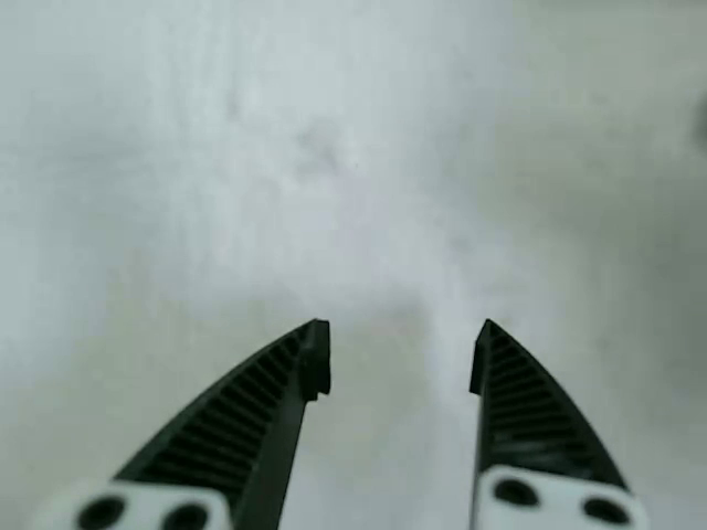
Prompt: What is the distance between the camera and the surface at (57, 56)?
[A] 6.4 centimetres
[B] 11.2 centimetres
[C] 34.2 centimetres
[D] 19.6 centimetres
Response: [D] 19.6 centimetres

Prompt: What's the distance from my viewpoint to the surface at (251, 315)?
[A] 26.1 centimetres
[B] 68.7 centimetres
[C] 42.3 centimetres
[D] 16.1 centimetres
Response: [D] 16.1 centimetres

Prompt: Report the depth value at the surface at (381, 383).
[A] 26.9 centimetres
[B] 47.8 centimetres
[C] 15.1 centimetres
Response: [C] 15.1 centimetres

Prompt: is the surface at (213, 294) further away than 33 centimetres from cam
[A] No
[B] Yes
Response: [A] No

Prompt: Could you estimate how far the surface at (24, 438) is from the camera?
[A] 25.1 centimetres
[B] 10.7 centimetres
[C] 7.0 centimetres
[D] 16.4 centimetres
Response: [D] 16.4 centimetres

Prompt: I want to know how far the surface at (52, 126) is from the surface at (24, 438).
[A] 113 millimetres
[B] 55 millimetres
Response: [A] 113 millimetres

